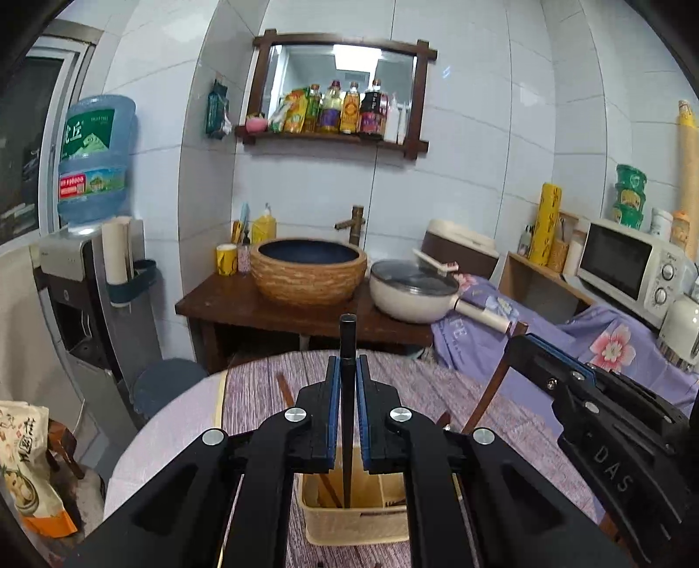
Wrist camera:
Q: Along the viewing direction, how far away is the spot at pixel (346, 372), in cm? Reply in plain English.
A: From the viewpoint of this photo, the spot at pixel (346, 372) is 11.4cm away.
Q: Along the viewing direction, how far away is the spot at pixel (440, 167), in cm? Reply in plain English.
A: From the viewpoint of this photo, the spot at pixel (440, 167) is 98.9cm away.
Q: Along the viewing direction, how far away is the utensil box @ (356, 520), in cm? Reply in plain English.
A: From the viewpoint of this photo, the utensil box @ (356, 520) is 16.8cm away.
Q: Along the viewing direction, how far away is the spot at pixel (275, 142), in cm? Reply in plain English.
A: From the viewpoint of this photo, the spot at pixel (275, 142) is 94.8cm away.
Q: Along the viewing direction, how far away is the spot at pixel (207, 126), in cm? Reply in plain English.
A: From the viewpoint of this photo, the spot at pixel (207, 126) is 66.0cm away.
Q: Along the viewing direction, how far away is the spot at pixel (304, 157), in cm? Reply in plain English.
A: From the viewpoint of this photo, the spot at pixel (304, 157) is 97.8cm away.
